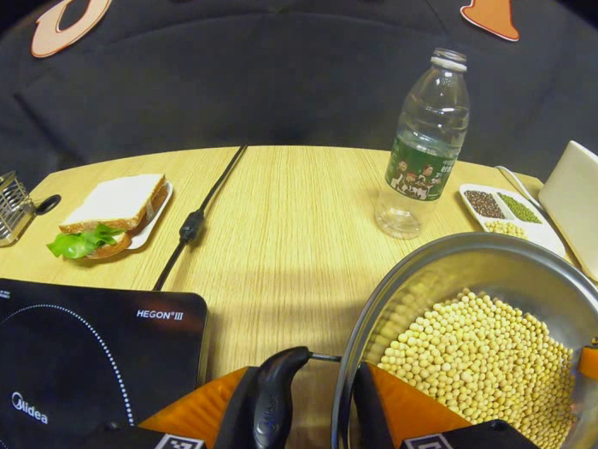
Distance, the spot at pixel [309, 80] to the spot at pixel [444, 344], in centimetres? 49.0 centimeters.
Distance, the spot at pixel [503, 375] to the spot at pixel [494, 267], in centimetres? 10.3 centimeters.
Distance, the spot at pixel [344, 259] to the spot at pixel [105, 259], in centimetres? 27.8 centimeters.
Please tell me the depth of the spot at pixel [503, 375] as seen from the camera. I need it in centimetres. 13.6 centimeters.
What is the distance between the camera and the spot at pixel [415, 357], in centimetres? 16.1 centimeters.
